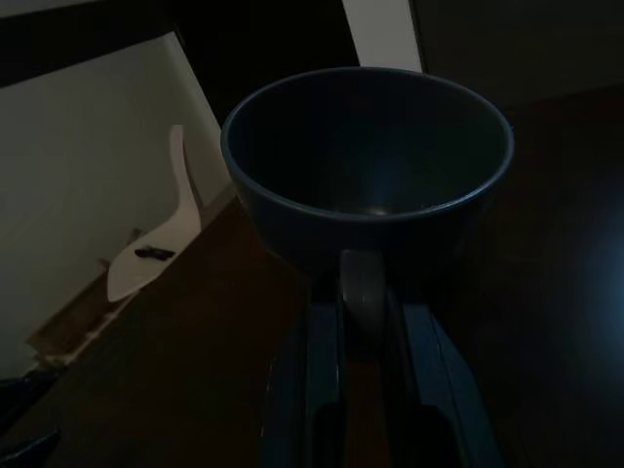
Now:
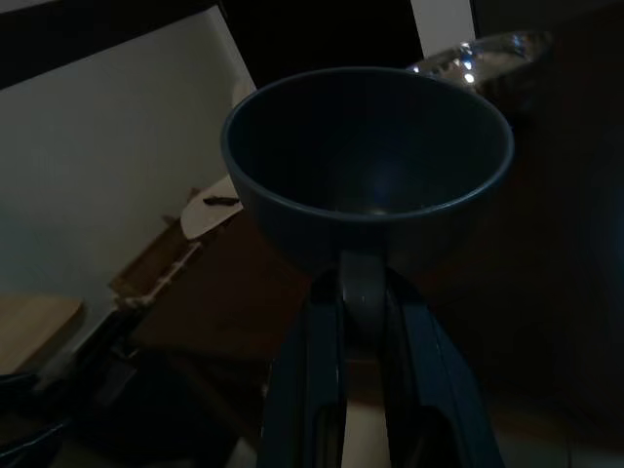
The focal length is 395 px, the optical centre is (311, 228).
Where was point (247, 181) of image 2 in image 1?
on the gripper
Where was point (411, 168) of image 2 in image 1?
moved
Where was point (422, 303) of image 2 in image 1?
on the gripper
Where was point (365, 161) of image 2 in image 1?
moved
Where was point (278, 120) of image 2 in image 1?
moved
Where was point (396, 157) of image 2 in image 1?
moved
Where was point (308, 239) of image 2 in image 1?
on the gripper
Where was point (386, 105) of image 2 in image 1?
moved
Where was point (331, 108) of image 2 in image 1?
moved
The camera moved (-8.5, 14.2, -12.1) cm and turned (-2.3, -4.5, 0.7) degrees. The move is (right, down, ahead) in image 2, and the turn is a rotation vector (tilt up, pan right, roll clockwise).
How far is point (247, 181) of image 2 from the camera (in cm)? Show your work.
In image 1: it moves with the camera, so can't triangulate
Estimated depth ≈ 10.8 cm
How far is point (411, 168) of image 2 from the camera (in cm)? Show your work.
In image 1: it moved, so can't triangulate
Estimated depth ≈ 17.3 cm
